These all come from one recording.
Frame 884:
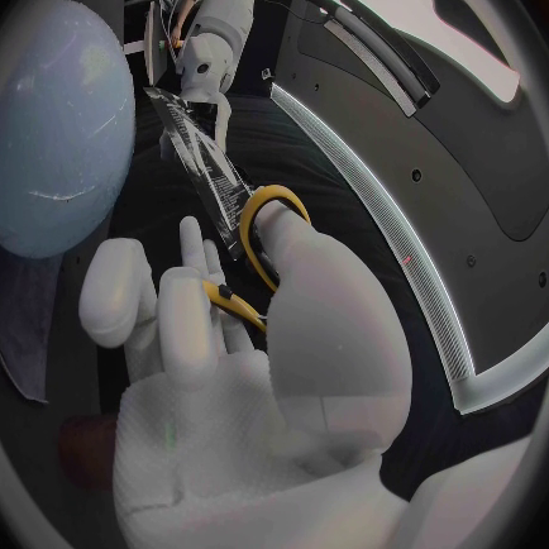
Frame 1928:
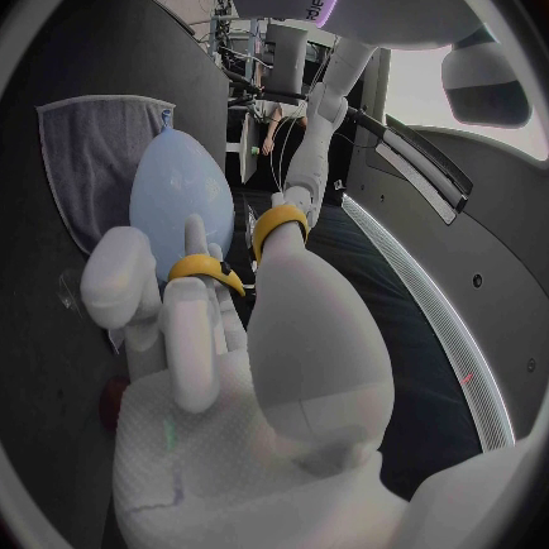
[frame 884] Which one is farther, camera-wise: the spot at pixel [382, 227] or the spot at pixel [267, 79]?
The spot at pixel [267, 79] is further.
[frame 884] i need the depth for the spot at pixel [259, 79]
It's about 207 centimetres away.
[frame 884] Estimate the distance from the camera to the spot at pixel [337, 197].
Depth: 134 centimetres.
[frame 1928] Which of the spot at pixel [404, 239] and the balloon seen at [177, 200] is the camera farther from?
It's the spot at pixel [404, 239].
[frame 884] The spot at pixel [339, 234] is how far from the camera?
112 centimetres or so.
